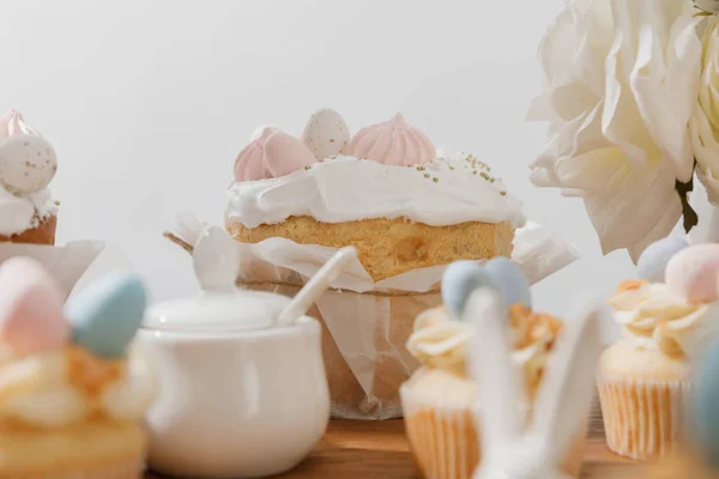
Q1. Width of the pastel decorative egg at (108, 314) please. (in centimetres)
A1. Maybe 3 centimetres.

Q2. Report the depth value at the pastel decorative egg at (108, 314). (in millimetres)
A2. The pastel decorative egg at (108, 314) sits about 551 millimetres away.

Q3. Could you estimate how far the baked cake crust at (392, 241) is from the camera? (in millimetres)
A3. Around 746 millimetres.

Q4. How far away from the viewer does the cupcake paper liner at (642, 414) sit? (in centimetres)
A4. I'd estimate 66 centimetres.

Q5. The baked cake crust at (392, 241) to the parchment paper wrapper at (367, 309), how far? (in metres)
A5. Somewhere around 0.04 metres.

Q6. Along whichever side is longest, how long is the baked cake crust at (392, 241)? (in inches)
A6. Estimated 6 inches.

